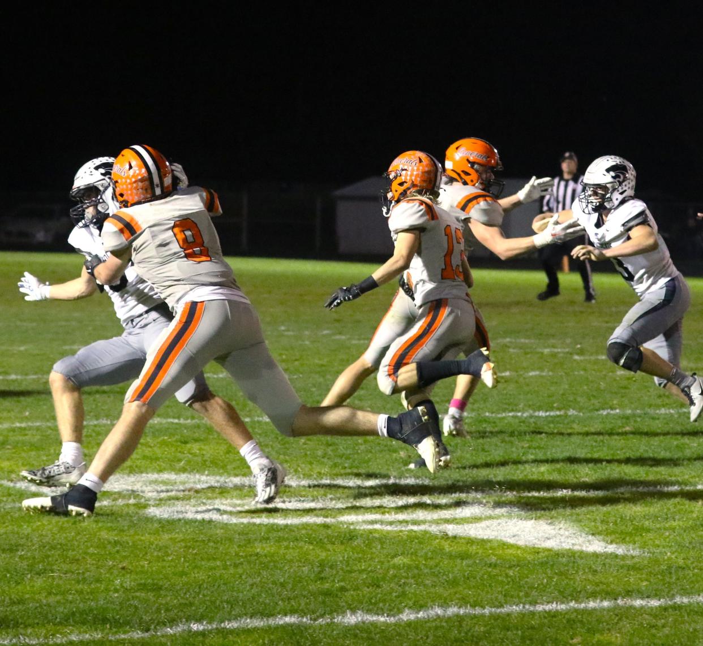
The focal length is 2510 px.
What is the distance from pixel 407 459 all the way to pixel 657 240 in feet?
6.31

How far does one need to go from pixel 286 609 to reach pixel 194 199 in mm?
3131

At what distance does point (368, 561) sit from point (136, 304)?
10.2 feet

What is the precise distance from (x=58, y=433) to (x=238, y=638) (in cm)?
718

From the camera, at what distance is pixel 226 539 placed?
966 centimetres

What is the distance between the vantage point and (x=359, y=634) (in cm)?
737

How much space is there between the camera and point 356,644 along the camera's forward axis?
722 cm

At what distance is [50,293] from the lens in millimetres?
11789

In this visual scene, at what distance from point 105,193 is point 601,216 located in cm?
368

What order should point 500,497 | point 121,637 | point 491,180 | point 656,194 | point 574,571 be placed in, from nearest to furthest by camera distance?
point 121,637, point 574,571, point 500,497, point 491,180, point 656,194

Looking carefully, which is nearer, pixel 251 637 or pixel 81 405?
pixel 251 637

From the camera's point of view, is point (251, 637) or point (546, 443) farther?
point (546, 443)

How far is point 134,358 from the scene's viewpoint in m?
11.6

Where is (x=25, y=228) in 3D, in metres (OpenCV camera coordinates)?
(-9.57, -2.76, 73.56)

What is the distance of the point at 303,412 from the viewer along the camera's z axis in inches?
428

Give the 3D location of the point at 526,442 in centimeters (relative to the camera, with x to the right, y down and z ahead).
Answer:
(99, 67, 1412)

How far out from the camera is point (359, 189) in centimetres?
7787

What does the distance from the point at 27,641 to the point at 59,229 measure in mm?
67913

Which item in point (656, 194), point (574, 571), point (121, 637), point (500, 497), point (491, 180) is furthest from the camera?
point (656, 194)

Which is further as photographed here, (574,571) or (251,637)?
(574,571)

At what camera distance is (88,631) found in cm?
743

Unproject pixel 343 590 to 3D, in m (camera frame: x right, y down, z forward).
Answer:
(-0.03, 0.88, 8.26)

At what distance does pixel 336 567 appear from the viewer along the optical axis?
8.82m
